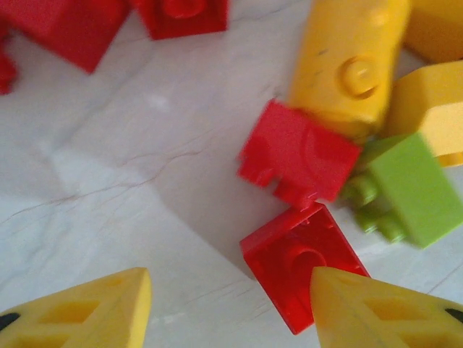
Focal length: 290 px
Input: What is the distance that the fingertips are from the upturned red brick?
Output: 2.3 centimetres
